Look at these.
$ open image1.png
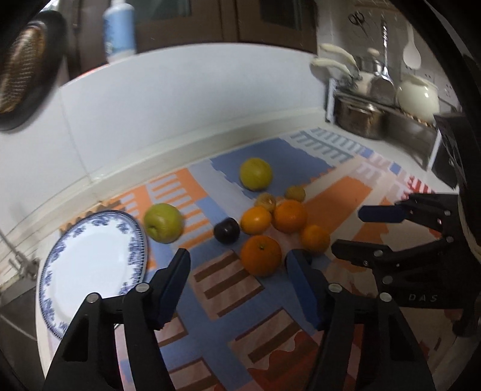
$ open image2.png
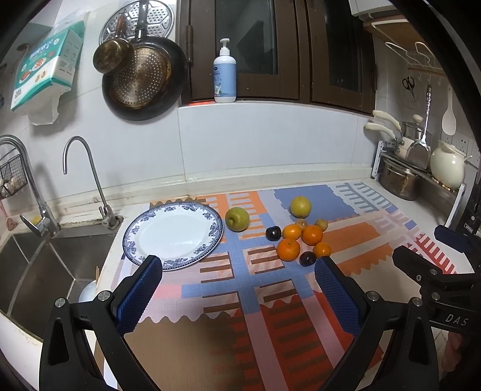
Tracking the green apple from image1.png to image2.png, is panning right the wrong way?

No.

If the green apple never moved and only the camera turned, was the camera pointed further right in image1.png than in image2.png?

Yes.

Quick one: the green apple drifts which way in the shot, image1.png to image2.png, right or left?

Right.

